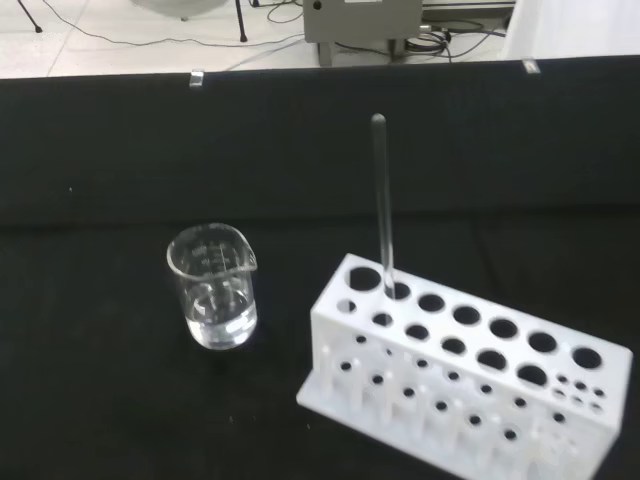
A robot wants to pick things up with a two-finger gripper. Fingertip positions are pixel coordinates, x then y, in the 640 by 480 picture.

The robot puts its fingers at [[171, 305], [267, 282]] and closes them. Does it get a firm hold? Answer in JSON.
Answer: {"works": true}

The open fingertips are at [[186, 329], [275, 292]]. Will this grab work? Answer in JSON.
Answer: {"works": false, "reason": "slips"}

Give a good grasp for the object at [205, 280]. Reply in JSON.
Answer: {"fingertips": [[160, 283], [263, 261]]}

